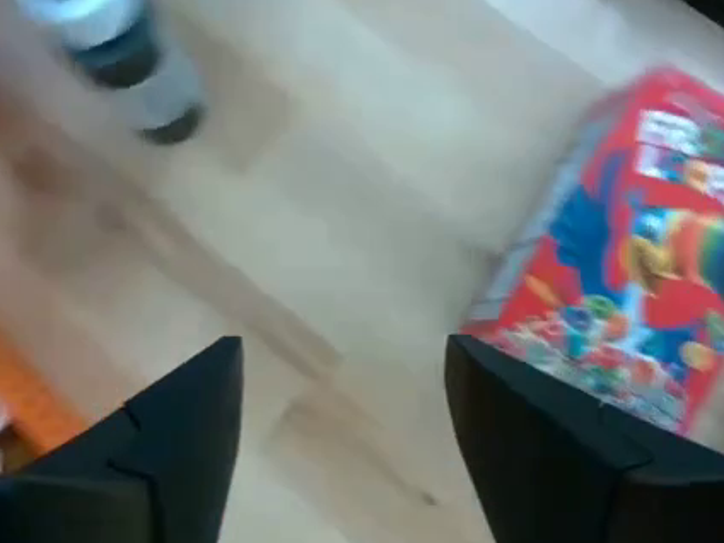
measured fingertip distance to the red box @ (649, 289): 13.3 cm
